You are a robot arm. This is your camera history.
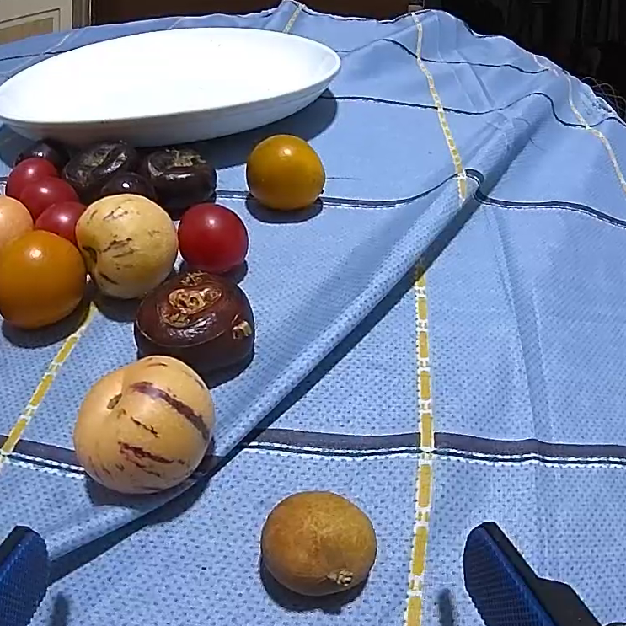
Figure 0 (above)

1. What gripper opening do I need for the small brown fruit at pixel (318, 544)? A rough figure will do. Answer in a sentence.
A gripper closing on the small brown fruit at pixel (318, 544) needs an opening of about 3 cm.
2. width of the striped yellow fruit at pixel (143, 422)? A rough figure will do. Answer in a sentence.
To grasp the striped yellow fruit at pixel (143, 422), the gripper must open about 4 cm.
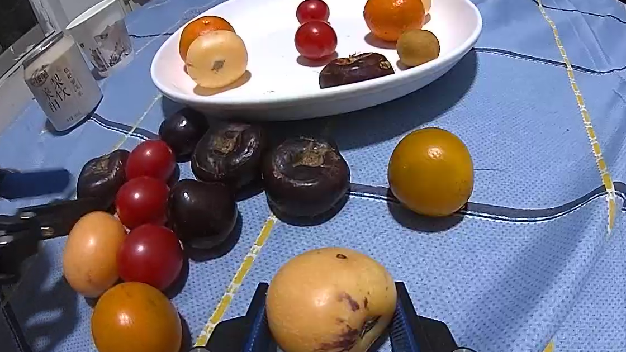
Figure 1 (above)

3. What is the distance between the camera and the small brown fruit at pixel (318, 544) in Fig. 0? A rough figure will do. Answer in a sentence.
The small brown fruit at pixel (318, 544) in Fig. 0 is at a depth of 12 cm.
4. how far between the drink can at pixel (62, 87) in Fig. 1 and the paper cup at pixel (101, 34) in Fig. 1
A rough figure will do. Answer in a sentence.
The direct distance between the drink can at pixel (62, 87) in Fig. 1 and the paper cup at pixel (101, 34) in Fig. 1 works out to 10 cm.
